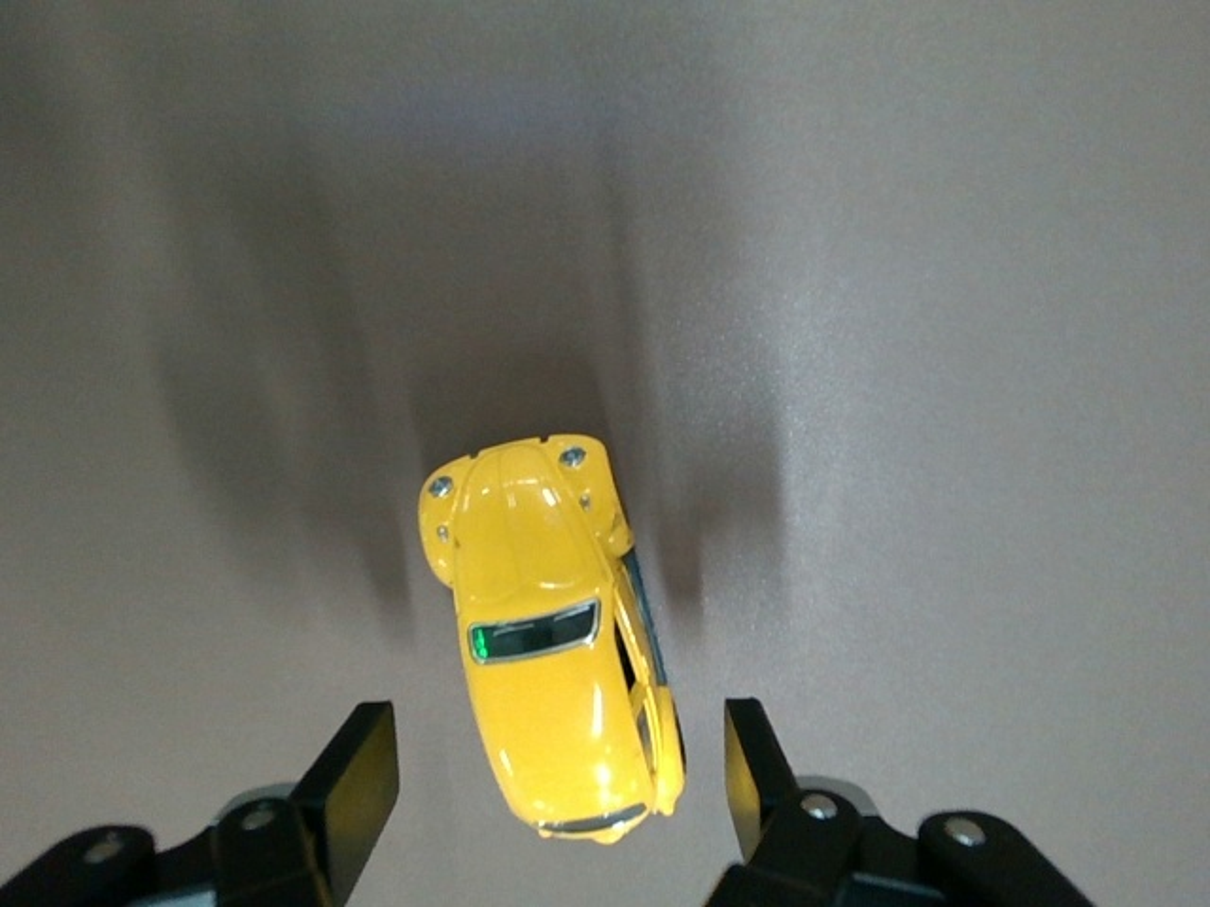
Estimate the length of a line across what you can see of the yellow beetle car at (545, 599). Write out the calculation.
True size ≈ 9.0 cm
Opposite edges: (500, 446), (617, 839)
Size in pixels = √((617 − 500)² + (839 − 446)²) = 410 px
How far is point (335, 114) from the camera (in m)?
0.163
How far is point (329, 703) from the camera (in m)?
0.198
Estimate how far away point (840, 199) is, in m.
0.163
